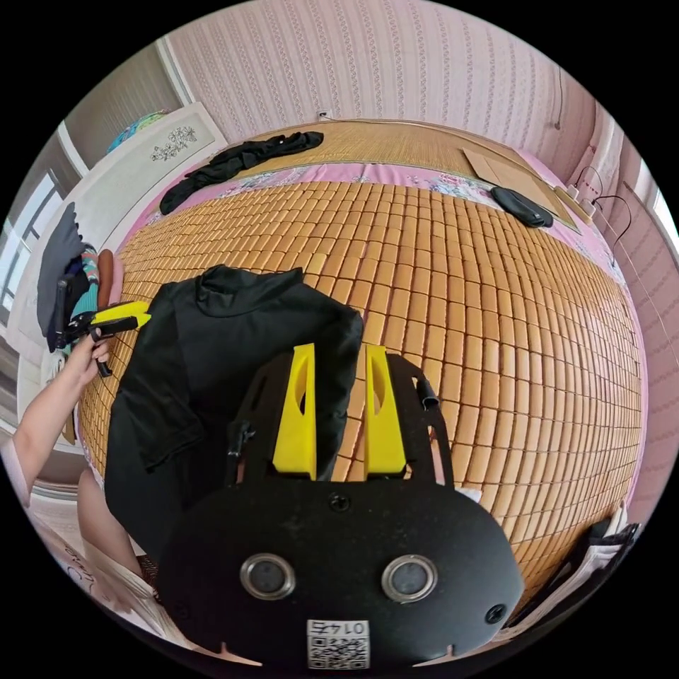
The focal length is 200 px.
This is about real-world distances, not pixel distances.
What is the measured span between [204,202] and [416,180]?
68.0 cm

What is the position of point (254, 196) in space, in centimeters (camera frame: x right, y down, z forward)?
(-23.6, -40.5, 42.1)

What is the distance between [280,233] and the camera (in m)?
0.332

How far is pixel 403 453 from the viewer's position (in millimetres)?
61

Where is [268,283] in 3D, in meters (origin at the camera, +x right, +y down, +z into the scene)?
(-0.109, -0.093, 0.275)

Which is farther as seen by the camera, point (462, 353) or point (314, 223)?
point (314, 223)

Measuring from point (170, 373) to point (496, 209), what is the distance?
74.1cm

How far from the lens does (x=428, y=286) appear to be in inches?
10.01

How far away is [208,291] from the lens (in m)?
0.290

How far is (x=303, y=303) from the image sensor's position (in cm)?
25.4

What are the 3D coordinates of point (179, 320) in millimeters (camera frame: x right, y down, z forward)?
(-299, -48, 292)

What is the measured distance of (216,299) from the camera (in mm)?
280

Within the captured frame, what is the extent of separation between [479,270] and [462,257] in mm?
35

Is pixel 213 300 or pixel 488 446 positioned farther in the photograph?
pixel 213 300

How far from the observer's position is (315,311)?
0.250 meters

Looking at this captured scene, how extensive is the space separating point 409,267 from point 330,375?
194 millimetres

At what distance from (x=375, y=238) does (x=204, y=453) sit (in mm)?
412

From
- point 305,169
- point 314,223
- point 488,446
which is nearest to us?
point 488,446

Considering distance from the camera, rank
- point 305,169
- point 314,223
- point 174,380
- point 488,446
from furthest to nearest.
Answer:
point 305,169
point 314,223
point 174,380
point 488,446

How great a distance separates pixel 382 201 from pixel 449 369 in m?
0.344

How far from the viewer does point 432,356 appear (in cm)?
22.0

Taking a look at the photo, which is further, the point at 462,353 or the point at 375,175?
the point at 375,175

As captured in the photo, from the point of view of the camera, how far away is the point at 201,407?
0.771 feet
